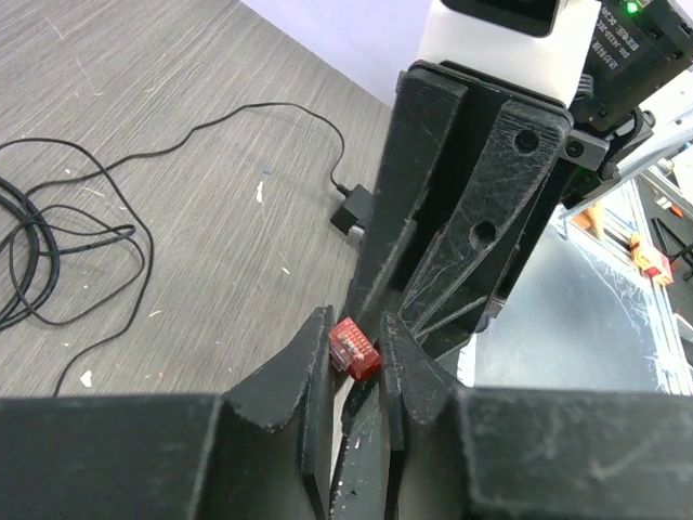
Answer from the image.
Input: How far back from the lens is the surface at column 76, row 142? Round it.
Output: 39 cm
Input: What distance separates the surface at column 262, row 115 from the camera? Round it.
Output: 53 cm
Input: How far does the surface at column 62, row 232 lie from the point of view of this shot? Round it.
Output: 35 cm
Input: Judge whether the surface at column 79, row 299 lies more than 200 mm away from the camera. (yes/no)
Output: yes
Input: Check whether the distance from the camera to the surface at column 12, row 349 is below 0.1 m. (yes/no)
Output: no
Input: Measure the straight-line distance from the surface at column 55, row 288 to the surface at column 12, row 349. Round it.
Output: 5 cm
